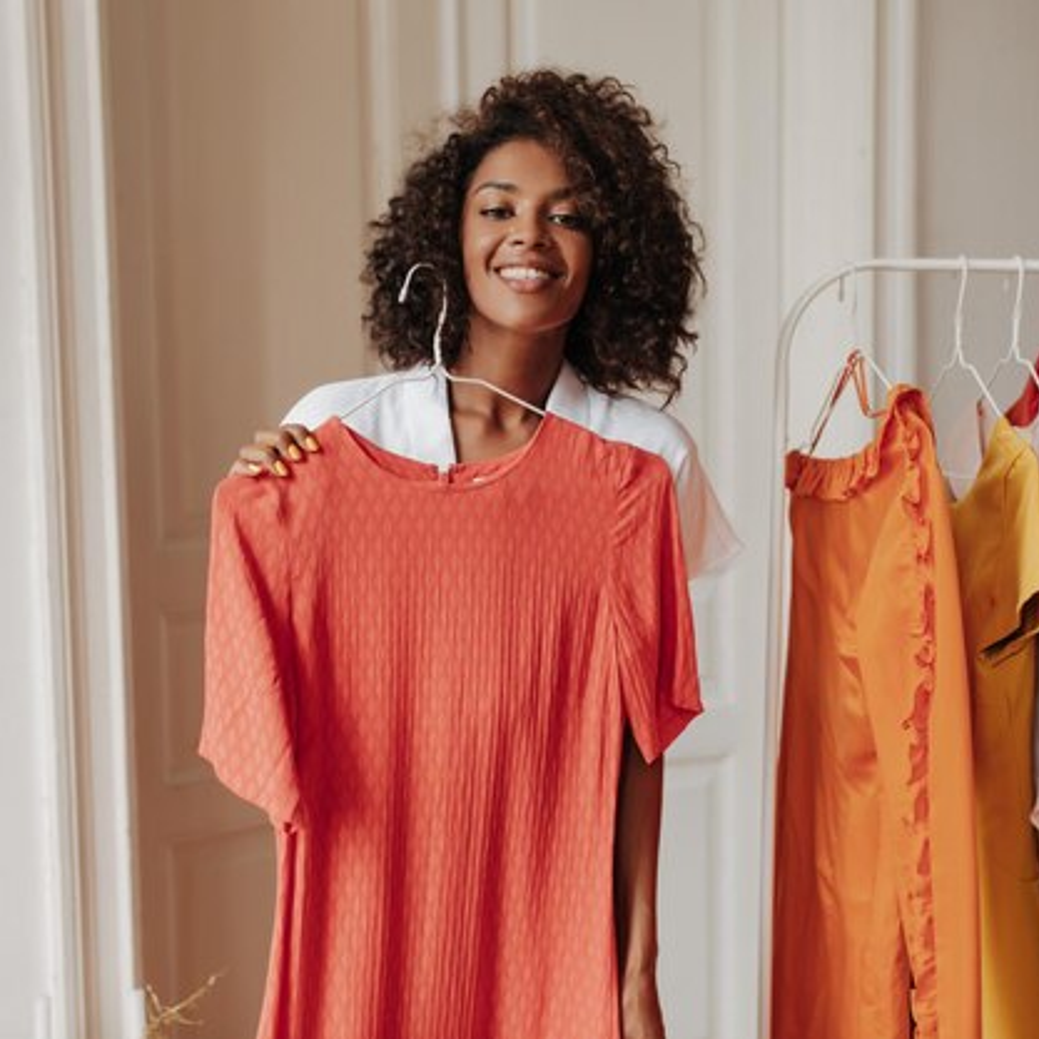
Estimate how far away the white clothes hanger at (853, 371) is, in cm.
133.7
